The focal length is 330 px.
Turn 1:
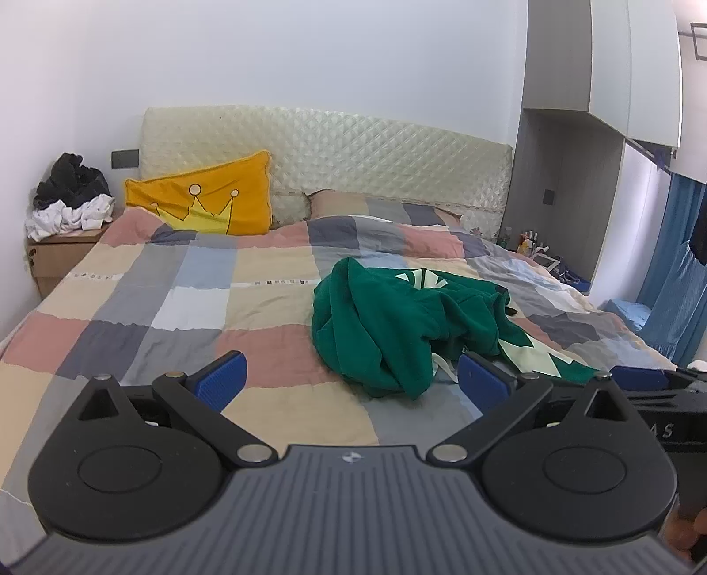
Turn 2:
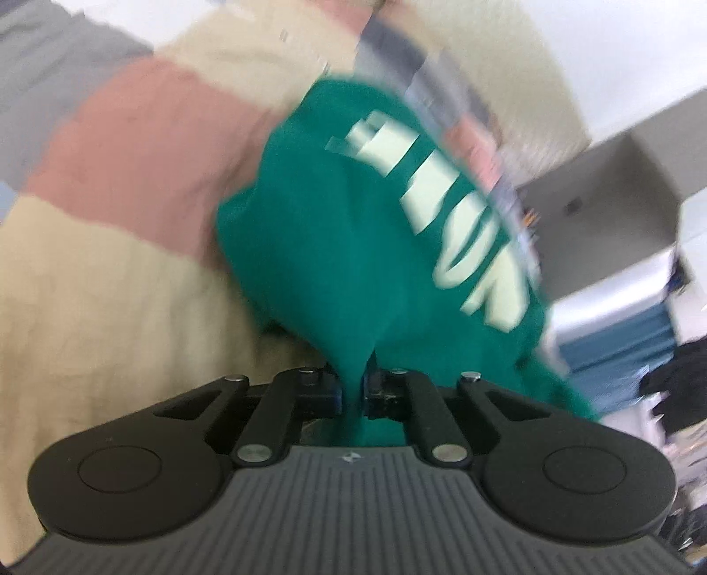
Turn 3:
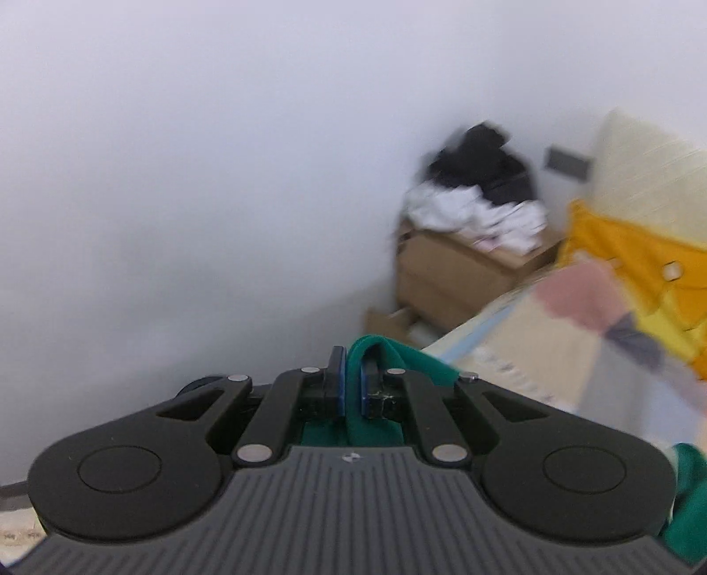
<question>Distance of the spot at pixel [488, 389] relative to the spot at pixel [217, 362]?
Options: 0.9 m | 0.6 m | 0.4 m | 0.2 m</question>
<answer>0.9 m</answer>
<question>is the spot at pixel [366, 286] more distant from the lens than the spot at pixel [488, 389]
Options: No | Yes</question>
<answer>Yes</answer>
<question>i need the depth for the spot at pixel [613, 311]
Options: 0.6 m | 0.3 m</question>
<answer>0.6 m</answer>
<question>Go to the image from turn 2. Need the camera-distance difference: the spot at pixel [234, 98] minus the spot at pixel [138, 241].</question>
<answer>0.1 m</answer>
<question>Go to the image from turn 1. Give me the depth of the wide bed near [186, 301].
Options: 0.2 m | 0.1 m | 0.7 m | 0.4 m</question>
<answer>0.7 m</answer>
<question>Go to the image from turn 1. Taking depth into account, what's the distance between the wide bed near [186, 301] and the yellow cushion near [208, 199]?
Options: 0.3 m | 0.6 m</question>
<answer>0.6 m</answer>
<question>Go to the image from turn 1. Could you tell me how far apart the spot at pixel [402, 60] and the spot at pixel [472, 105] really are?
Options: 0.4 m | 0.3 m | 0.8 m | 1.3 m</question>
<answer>0.4 m</answer>
